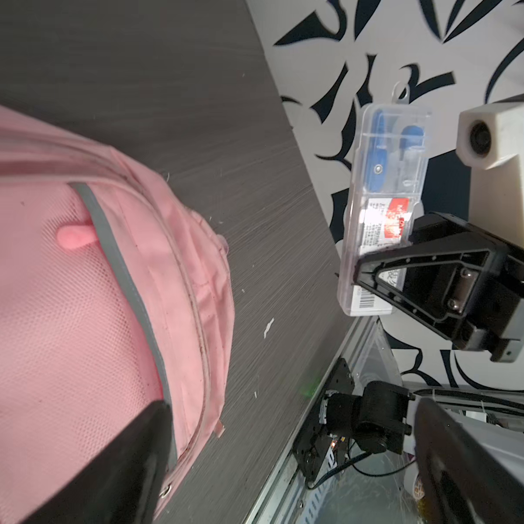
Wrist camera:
Operator: Does the bag at (47, 311) appear to the right of the jaws?
1. No 2. Yes
Robot: 1. No
Operator: Which lateral direction should the smooth grey strip at (111, 249) be displaced in so that it is horizontally centred in the frame, the camera remaining stationary?
1. right 2. left
Robot: 1. right
Operator: Does the gripper undershoot the bag at (47, 311) with its fingertips when it advances 4 cm in its pointing direction?
1. Yes 2. No
Robot: 1. Yes
